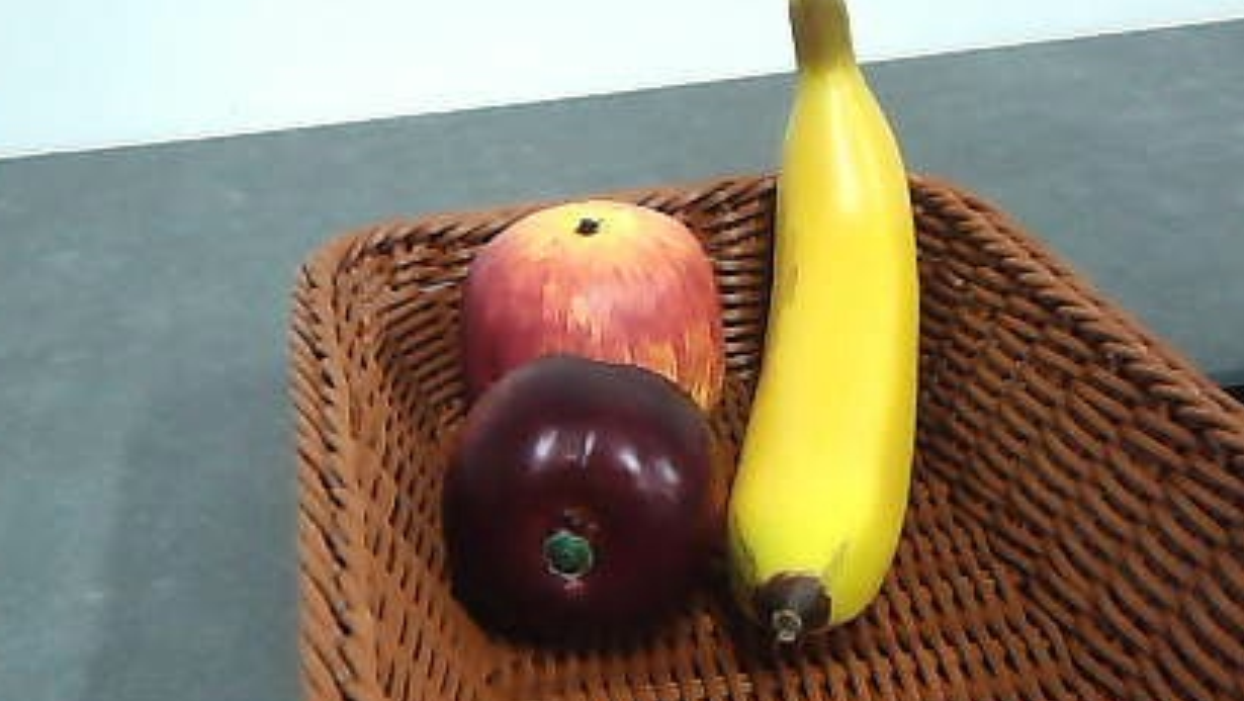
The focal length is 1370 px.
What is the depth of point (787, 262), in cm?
37.2
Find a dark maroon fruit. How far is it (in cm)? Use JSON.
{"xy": [574, 499], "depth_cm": 28.8}
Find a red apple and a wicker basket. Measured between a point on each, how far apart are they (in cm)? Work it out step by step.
Red apple: pixel (593, 292), depth ≈ 33.5 cm
Wicker basket: pixel (1172, 538), depth ≈ 28.5 cm
Gap in the image plane ≈ 12.9 cm
Depth gap = 33.5 - 28.5 = 5.0 cm
Straight-line distance = √(gap in the image plane² + depth gap²) = √(12.9² + 5.0²) = 13.8 cm
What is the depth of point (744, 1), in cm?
68.3
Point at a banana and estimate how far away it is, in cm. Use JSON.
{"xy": [832, 304], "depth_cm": 34.8}
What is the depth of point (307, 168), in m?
0.648
